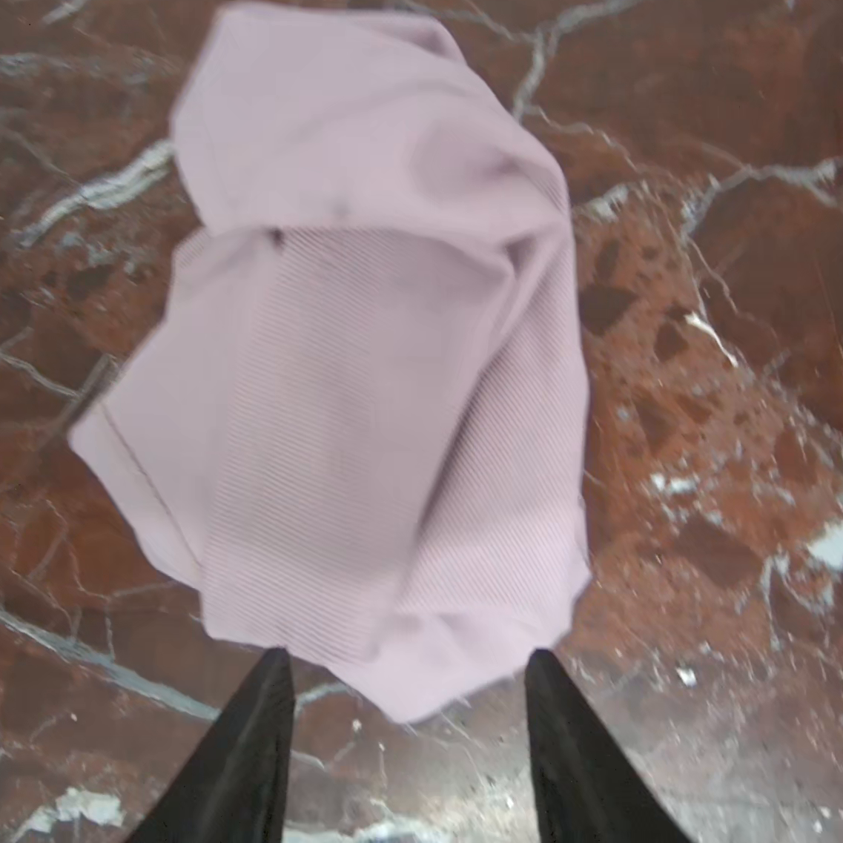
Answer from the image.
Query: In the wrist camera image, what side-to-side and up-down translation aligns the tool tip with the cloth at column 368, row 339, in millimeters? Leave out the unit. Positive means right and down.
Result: [-14, -28]
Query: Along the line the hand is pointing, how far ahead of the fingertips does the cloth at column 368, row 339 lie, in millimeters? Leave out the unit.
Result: 98
